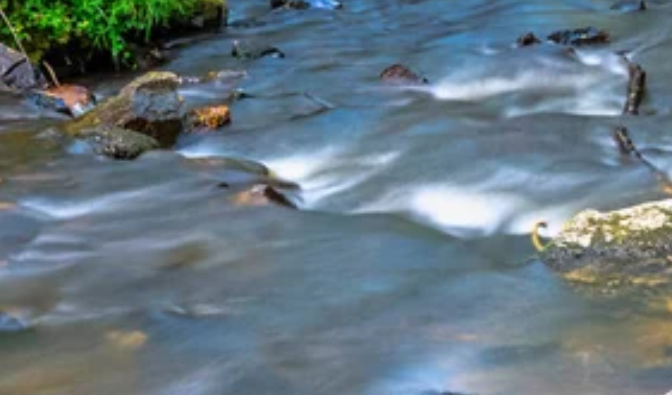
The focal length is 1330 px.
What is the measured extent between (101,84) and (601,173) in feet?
11.4

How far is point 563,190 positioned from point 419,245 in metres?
0.90

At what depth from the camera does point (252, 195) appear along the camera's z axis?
21.4ft

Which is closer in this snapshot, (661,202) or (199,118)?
(661,202)

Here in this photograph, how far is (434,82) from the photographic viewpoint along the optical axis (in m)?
8.46

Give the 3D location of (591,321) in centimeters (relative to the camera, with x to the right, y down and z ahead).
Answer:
(93, 45, 479)

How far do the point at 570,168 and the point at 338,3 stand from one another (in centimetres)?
442

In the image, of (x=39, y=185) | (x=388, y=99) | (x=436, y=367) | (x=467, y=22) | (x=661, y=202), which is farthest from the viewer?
(x=467, y=22)

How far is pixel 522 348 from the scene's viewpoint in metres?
4.68

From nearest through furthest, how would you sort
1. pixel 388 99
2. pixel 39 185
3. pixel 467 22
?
pixel 39 185
pixel 388 99
pixel 467 22

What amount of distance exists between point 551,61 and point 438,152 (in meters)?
1.78

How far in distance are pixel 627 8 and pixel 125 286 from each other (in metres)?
5.59

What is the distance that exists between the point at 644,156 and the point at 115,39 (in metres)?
3.69

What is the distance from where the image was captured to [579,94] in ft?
26.2

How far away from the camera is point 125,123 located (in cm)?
743

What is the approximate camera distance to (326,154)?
23.8 feet

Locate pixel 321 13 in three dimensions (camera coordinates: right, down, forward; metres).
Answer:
(-0.11, -1.45, 10.41)

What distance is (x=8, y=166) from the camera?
278 inches

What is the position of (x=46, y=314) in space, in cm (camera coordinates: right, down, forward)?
(-112, 45, 529)

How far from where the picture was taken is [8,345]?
5036mm

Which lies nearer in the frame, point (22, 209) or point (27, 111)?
point (22, 209)

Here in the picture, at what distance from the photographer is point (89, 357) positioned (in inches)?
192

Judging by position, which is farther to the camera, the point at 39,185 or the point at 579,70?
the point at 579,70
